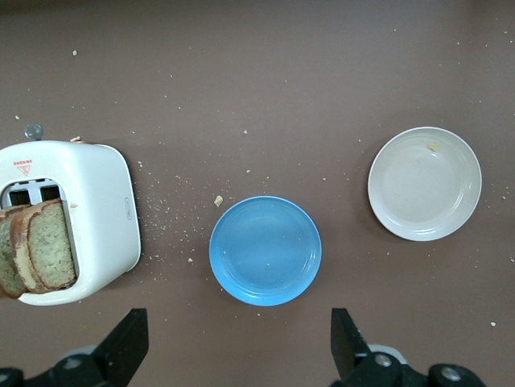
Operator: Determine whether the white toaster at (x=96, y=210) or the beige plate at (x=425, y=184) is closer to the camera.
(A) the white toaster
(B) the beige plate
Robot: A
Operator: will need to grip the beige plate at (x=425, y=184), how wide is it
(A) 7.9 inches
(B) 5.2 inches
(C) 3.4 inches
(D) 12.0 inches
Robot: A
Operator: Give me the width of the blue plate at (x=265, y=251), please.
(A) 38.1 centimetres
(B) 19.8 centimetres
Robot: B
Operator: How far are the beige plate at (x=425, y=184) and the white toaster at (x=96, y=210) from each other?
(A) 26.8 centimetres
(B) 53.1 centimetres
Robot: B
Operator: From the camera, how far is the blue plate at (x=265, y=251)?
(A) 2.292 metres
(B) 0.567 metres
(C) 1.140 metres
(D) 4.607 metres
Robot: B
